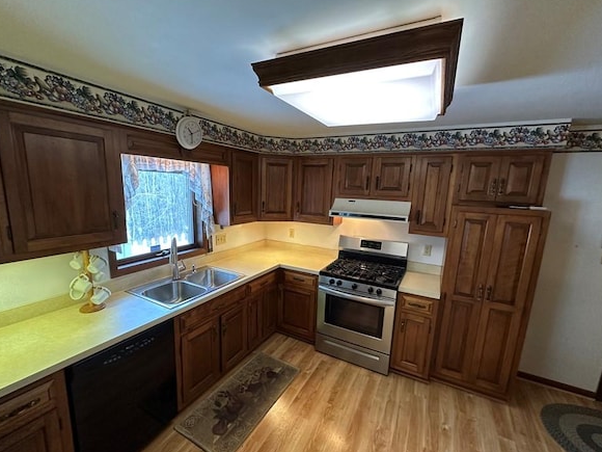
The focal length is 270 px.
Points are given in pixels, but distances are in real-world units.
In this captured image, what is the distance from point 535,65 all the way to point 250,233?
2.90 meters

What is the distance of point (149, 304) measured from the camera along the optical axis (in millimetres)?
1845

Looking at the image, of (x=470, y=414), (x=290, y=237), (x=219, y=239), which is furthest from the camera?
(x=290, y=237)

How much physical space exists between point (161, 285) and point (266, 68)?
6.19 feet

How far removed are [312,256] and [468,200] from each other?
171 cm

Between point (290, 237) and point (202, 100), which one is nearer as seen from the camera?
point (202, 100)

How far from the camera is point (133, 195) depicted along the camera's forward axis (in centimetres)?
188

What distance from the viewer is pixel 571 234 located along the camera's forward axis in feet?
7.64

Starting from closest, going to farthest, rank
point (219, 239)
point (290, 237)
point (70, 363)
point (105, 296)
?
point (70, 363)
point (105, 296)
point (219, 239)
point (290, 237)

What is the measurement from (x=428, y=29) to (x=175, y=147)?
1.80m

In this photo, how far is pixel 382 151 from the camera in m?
2.66

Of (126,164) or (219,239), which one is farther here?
(219,239)

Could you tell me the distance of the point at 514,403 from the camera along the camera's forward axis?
7.46 feet

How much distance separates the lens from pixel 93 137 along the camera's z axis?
5.09ft

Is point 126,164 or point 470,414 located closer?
point 126,164

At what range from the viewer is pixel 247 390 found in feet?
7.40

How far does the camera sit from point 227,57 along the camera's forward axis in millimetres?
1211

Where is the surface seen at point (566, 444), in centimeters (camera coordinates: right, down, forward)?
(190, 157, 193)

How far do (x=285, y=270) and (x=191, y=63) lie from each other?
2.12 metres

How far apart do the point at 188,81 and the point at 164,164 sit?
0.92 metres

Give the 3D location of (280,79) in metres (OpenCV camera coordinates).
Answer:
(-0.09, -0.60, 1.12)

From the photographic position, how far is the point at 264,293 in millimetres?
2785

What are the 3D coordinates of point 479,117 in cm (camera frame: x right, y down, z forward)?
(131, -79, 204)
